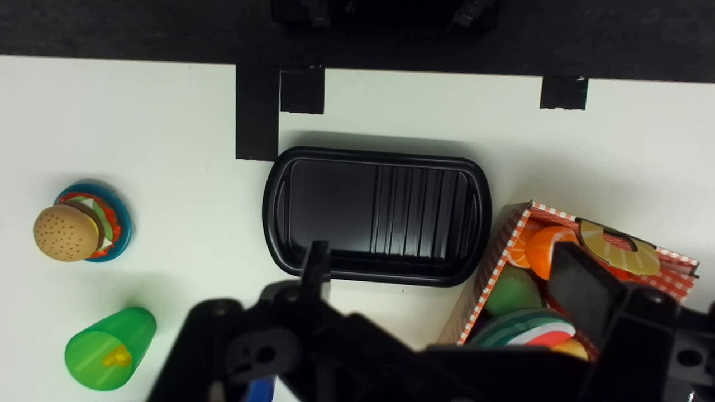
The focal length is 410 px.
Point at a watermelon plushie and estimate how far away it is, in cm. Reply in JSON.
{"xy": [522, 329], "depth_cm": 40.3}
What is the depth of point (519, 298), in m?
0.44
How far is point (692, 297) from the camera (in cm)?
50.4
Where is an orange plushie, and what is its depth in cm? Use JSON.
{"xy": [539, 254], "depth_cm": 40.3}
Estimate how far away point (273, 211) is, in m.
0.47
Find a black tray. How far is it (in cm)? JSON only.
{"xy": [335, 209], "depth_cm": 49.4}
